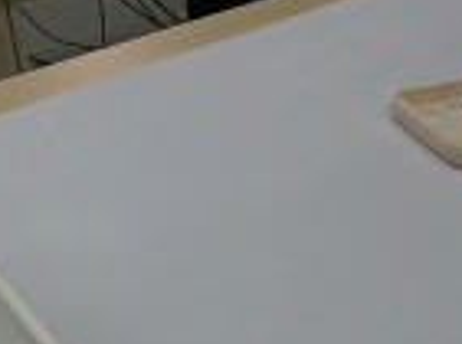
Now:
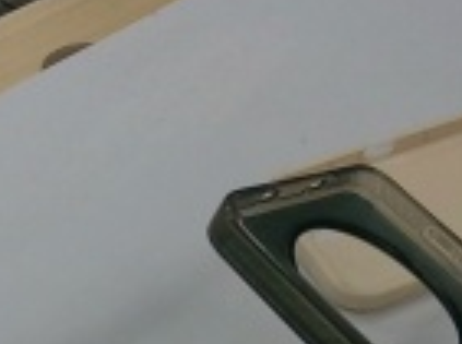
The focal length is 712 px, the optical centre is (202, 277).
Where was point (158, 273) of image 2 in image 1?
[310, 147]
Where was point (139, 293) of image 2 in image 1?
[295, 156]
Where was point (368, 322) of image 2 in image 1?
out of view
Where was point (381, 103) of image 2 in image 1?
out of view
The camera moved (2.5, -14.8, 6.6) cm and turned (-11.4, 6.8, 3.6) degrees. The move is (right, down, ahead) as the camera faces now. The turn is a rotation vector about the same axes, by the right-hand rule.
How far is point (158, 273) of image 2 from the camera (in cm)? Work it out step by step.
In image 1: (310, 147)
Lens distortion: small
Corrected for the turn = (310, 147) rotated by (11.4, -6.8, -3.6) degrees = (215, -9)
Parallax in y = -9 - 273 = -282 px
Pixels from centre = -9 - 277 = -286 px
Depth = (focal length · move down - pixels from centre · move ahead) / parallax = (712 · (-14.8) - (-286) · 6.6) / (-282) = (-10537.6 - (-1887.6)) / (-282) = -8650 / (-282) = 30.7 cm
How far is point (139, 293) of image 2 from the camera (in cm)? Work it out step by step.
In image 1: (295, 156)
Lens distortion: small
Corrected for the turn = (295, 156) rotated by (11.4, -6.8, -3.6) degrees = (200, 1)
Parallax in y = 1 - 293 = -292 px
Pixels from centre = 1 - 277 = -276 px
Depth = (focal length · move down - pixels from centre · move ahead) / parallax = (712 · (-14.8) - (-276) · 6.6) / (-292) = (-10537.6 - (-1821.6)) / (-292) = -8716 / (-292) = 29.8 cm
